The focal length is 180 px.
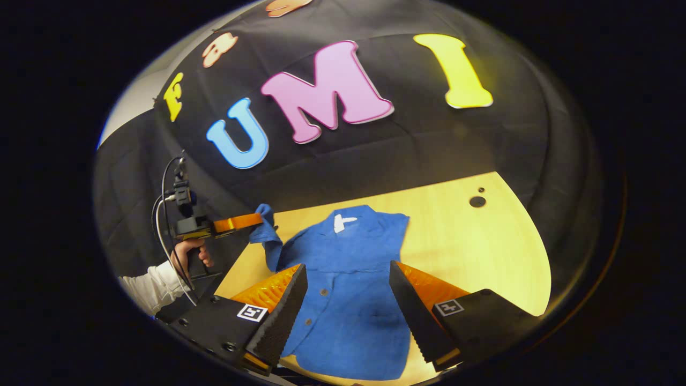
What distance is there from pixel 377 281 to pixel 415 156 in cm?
43.5

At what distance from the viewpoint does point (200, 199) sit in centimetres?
83.0

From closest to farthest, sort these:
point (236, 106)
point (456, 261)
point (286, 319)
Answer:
point (286, 319) < point (456, 261) < point (236, 106)

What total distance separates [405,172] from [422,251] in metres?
0.320

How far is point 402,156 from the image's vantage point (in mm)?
527

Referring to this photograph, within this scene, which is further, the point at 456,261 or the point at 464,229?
the point at 464,229

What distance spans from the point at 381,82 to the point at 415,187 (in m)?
0.433

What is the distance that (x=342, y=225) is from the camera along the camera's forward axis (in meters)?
0.602

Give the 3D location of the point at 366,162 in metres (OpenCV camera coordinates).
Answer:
(0.078, -0.136, 0.576)

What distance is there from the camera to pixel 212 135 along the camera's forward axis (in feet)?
1.931

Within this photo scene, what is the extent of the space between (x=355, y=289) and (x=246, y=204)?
0.870 metres

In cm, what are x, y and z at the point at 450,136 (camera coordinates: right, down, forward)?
(32.7, -20.9, 42.5)

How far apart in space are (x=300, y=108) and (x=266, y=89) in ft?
0.500

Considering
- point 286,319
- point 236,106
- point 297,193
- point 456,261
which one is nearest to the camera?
point 286,319

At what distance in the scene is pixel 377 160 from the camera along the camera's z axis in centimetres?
56.0

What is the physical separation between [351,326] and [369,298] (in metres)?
0.086

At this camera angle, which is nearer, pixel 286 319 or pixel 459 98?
pixel 286 319

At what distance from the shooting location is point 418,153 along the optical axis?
0.501 metres

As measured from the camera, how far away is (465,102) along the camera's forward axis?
0.324 meters

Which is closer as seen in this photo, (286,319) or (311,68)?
(286,319)

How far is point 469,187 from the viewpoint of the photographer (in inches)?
18.68

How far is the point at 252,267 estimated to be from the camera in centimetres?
59.8

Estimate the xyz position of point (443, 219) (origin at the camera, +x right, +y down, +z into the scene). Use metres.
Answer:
(0.281, 0.072, 0.427)
